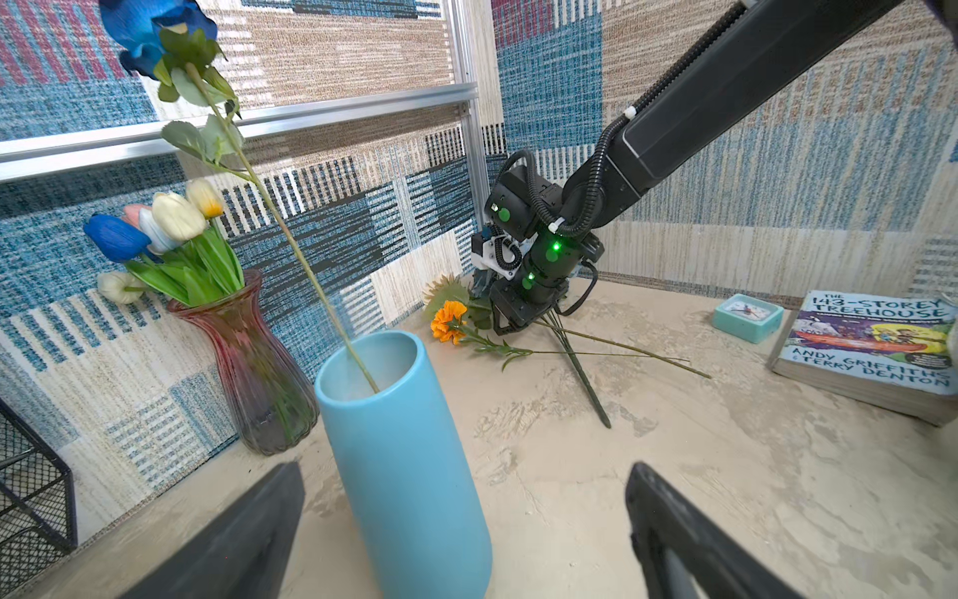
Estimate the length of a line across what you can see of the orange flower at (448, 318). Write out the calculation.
Real span ~ 6.7 cm
Edge pixels: (447, 340), (450, 301)
Span in the image = sqrt((450 - 447)**2 + (340 - 301)**2) = 39 px
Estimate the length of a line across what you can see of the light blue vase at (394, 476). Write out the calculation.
Real span ~ 7.9 cm
Edge pixels: (346, 493), (463, 453)
Span in the image = sqrt((463 - 346)**2 + (493 - 453)**2) = 124 px
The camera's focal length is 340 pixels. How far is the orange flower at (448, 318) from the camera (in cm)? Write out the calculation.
Depth = focal length * real span / span in the image = 340 * 6.7 / 39 = 58.4 cm
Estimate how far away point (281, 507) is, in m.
0.08
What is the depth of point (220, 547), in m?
0.06
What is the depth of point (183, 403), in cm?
46.7
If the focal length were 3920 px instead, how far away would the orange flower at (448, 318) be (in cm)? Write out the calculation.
Depth = focal length * real span / span in the image = 3920 * 6.7 / 39 = 673.4 cm
